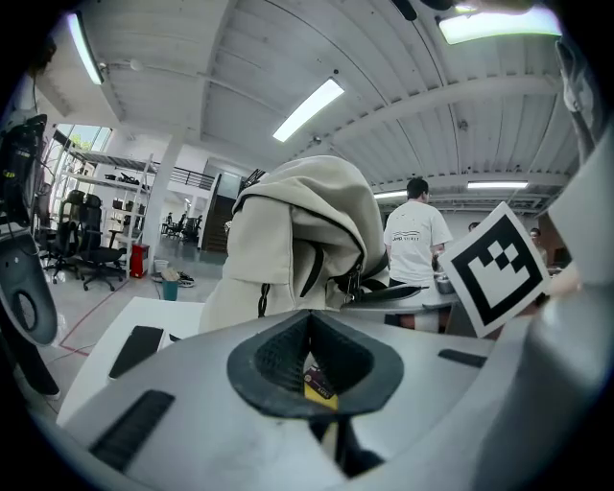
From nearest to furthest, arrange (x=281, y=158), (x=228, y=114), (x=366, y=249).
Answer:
(x=366, y=249) < (x=228, y=114) < (x=281, y=158)

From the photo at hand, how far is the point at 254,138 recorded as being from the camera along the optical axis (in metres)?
2.356

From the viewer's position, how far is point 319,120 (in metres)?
1.788

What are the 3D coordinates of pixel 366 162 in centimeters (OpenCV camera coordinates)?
(117.2, -159.9, 264.0)

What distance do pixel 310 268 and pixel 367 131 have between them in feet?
8.316

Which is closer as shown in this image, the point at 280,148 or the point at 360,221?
the point at 360,221

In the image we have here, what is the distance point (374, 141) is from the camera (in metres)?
1.985

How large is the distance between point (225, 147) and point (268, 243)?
3415 millimetres

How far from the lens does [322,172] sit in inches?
6.97

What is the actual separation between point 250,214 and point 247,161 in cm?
337.7

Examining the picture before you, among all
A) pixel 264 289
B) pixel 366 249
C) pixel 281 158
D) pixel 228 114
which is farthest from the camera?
pixel 281 158

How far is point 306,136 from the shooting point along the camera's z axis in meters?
2.199

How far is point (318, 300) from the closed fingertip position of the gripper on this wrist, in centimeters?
8.0

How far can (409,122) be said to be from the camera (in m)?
1.394

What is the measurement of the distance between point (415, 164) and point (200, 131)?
4.064m

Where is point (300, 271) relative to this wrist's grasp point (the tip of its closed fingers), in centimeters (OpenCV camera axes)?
(-1.8, -1.4, 6.9)

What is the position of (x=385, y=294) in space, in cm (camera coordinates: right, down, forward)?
(10.5, 7.4, 17.8)

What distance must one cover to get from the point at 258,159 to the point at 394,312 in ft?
11.850

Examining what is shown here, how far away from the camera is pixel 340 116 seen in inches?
64.86

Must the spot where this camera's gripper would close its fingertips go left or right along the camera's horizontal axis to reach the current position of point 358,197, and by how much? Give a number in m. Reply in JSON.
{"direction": "right", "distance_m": 0.059}

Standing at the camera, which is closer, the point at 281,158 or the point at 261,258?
the point at 261,258

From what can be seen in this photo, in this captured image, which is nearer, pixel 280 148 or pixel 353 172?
pixel 353 172

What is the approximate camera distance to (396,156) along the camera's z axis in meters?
2.194

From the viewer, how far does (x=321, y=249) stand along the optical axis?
18.7cm

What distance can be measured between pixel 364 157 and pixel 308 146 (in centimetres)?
109.7

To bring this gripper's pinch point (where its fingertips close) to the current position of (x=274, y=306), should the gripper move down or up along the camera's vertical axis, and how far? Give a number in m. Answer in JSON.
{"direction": "down", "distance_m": 0.025}

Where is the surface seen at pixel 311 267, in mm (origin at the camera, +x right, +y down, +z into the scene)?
(3, 33, 180)
